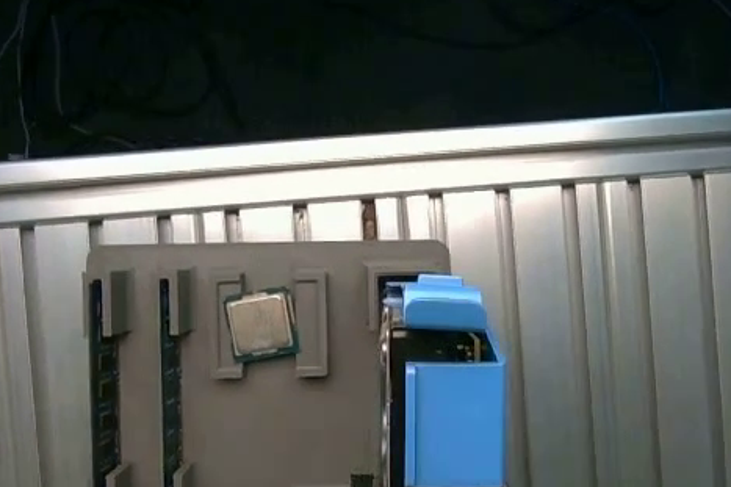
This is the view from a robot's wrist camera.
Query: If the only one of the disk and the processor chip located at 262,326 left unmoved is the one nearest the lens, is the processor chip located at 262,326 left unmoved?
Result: no
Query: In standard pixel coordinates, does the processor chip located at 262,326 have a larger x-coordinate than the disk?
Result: no
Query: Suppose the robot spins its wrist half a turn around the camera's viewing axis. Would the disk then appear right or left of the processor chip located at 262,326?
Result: left
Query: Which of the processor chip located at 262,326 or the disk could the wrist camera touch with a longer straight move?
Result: the processor chip
